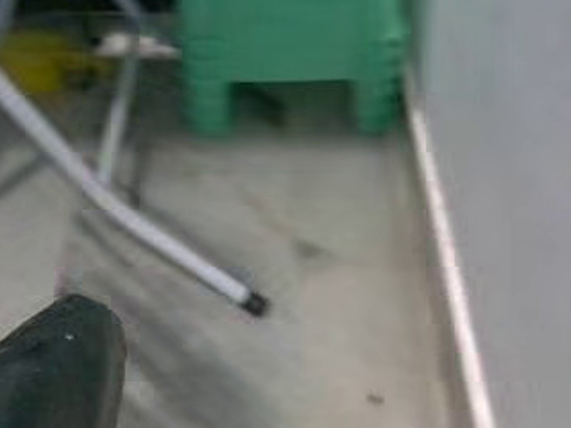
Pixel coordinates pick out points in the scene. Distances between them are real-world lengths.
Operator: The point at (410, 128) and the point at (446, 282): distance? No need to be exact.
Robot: roughly 12 inches
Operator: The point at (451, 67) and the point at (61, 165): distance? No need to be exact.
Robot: roughly 19 inches
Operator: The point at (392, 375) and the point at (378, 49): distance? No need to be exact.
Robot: roughly 20 inches
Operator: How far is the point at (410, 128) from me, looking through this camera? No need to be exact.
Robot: roughly 44 inches
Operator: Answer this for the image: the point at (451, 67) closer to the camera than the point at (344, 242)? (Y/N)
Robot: Y
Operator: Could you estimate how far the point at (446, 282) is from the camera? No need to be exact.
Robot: roughly 35 inches
